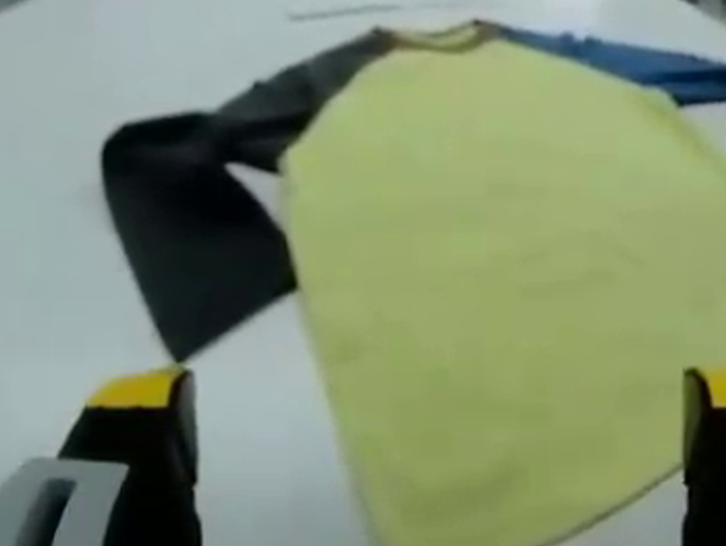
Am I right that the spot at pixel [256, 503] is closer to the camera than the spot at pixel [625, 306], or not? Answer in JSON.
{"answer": true}
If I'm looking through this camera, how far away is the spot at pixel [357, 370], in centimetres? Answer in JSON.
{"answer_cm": 20.1}
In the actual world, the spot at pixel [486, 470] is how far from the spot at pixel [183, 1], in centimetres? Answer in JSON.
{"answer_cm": 67.9}
